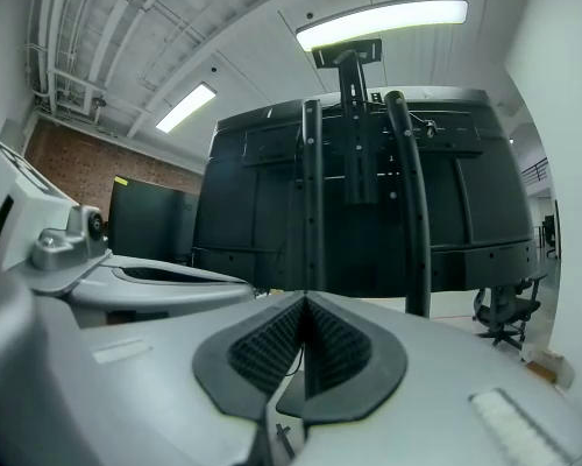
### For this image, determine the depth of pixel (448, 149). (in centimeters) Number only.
29.0

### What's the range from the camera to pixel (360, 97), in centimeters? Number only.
36.0

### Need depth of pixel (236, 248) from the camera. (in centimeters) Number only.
54.5

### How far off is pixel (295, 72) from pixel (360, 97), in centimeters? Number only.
169.4

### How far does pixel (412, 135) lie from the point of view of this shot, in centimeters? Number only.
27.9

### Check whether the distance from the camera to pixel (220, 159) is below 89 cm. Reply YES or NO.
YES

